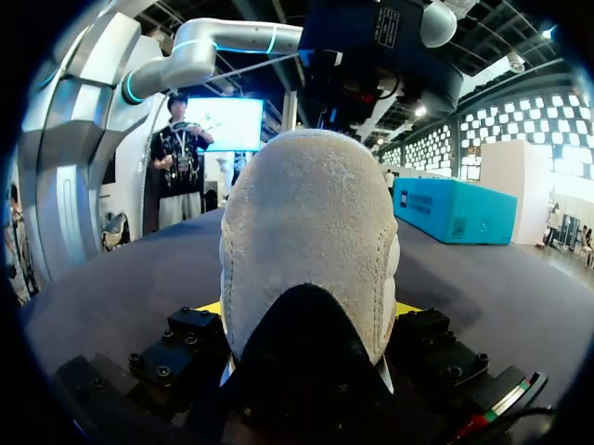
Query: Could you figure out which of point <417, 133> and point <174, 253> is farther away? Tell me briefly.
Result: I'd go with point <417, 133>.
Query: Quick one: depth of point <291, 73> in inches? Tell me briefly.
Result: Estimated at 169.4 inches.
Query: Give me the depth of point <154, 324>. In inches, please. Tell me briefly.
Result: 4.1 inches or so.
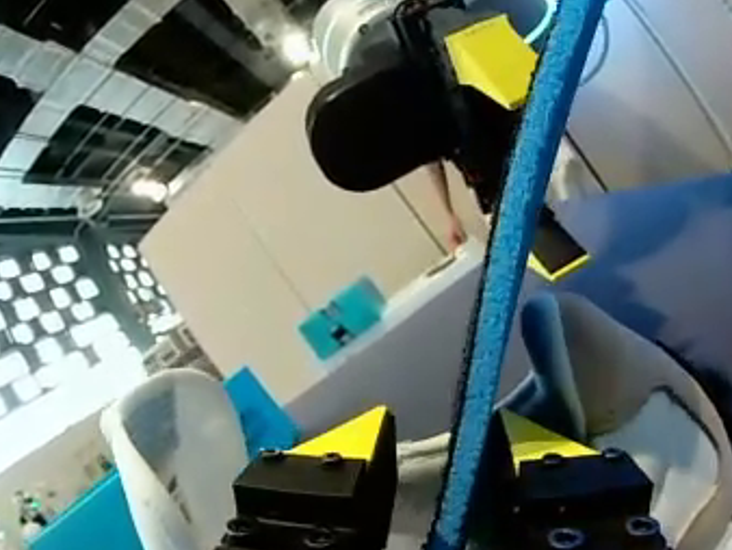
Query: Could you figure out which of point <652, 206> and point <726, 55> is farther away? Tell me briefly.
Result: I'd go with point <726, 55>.
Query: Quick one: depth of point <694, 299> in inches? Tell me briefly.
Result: Estimated at 9.9 inches.
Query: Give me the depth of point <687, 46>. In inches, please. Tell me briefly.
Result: 66.9 inches or so.
